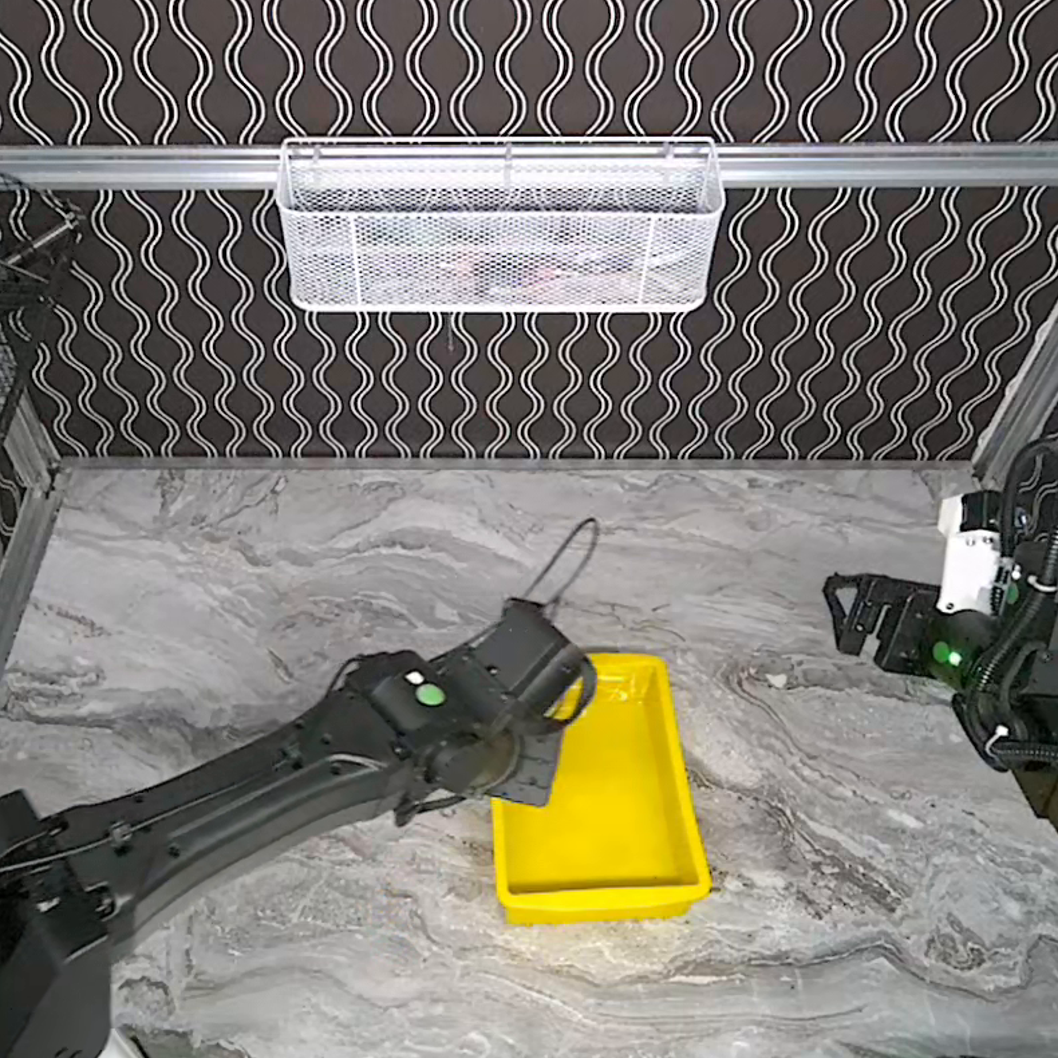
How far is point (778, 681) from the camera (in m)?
1.041
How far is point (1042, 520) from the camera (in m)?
1.187
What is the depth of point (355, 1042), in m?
0.822
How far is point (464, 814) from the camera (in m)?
0.947
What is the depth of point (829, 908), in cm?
89.2
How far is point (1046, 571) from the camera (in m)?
0.625
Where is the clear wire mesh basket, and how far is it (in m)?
(430, 214), 0.609 m
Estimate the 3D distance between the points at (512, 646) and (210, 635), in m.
0.547
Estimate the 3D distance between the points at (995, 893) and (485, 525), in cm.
63.0
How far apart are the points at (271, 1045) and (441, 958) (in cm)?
15.5
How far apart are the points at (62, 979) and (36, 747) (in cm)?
62.6
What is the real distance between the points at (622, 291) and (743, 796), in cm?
49.0
